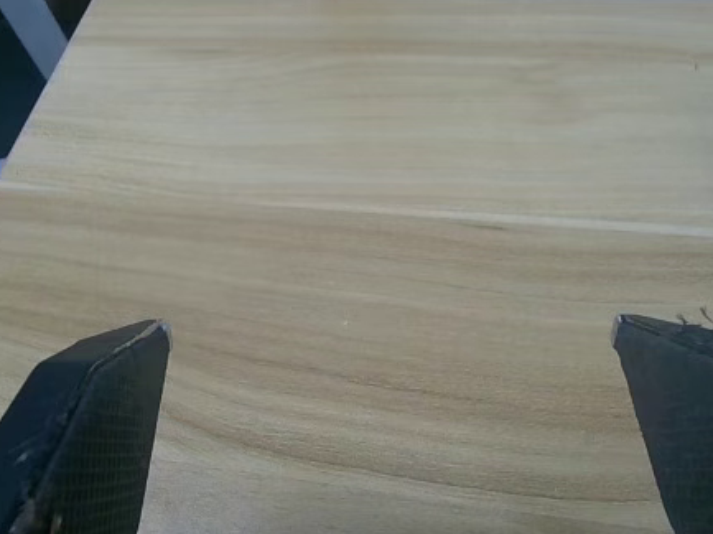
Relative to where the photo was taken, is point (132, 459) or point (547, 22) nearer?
point (132, 459)

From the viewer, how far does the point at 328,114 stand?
21.8 cm

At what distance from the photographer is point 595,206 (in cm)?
18.6

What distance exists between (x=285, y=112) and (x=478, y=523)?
14.4 centimetres

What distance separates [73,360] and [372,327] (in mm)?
101

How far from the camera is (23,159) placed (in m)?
0.223

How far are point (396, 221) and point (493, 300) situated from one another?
38mm

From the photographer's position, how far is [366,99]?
0.724 feet

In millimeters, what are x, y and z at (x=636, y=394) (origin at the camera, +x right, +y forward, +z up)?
(42, 97, -19)

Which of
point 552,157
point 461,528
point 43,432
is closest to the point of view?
point 43,432

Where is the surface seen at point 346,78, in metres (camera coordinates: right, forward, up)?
(-0.004, 0.228, 0.066)

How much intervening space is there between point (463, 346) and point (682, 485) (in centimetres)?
8.5

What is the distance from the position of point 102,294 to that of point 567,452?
0.439 feet

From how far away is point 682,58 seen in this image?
0.216 m

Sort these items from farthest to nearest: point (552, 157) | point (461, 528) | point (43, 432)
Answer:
1. point (552, 157)
2. point (461, 528)
3. point (43, 432)

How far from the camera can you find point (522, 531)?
0.458 feet

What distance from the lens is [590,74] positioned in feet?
0.710

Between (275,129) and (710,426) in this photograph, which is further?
(275,129)

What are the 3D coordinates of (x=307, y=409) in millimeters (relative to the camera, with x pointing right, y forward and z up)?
(-13, 160, -35)

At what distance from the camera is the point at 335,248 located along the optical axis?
18.7 cm

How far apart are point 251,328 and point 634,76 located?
14.9 cm

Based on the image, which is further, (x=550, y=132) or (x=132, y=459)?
(x=550, y=132)

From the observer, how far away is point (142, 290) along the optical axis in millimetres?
186
